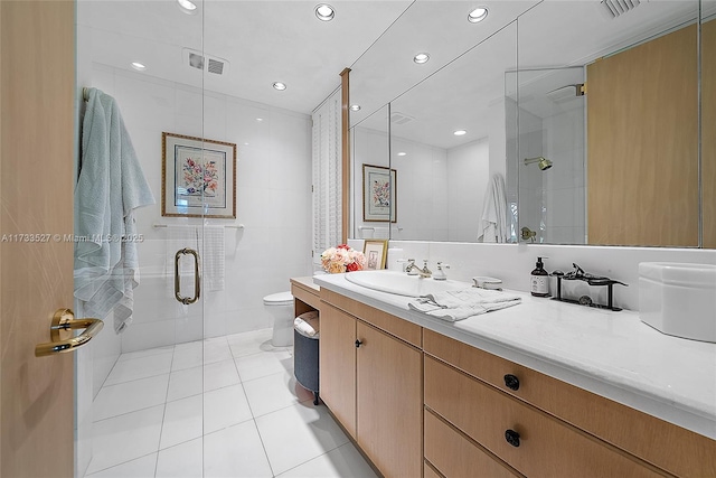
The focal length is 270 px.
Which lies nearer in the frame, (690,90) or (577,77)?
(690,90)

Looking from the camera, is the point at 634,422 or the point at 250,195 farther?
the point at 250,195

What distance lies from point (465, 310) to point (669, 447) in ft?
1.47

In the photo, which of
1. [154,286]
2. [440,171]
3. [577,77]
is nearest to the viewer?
[577,77]

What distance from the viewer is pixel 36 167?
21.2 inches

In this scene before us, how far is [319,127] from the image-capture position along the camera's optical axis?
10.1ft

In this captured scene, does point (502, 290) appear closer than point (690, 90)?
No

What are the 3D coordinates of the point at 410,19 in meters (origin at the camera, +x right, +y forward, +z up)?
(0.34, 1.79, 1.45)

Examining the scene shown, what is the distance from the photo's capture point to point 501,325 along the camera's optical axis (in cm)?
73

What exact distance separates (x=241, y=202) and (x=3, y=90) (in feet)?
8.52

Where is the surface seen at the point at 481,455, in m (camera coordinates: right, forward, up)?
(0.33, 0.72, -0.58)

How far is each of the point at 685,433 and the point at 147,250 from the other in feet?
5.73

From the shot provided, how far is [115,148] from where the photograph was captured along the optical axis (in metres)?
1.15

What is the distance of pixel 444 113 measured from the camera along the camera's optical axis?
1652 millimetres

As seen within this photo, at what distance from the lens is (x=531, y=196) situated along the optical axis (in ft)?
4.09

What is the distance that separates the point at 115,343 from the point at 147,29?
150cm

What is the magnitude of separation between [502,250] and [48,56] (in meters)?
1.59

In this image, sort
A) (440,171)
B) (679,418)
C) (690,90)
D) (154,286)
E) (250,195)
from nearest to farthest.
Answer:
(679,418) < (690,90) < (154,286) < (440,171) < (250,195)

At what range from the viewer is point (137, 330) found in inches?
51.4

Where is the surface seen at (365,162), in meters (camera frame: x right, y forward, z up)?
(0.06, 2.29, 0.64)

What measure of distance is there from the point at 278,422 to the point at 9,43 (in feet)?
6.10

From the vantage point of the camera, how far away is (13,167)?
1.53 ft

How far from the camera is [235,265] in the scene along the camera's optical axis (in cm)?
294
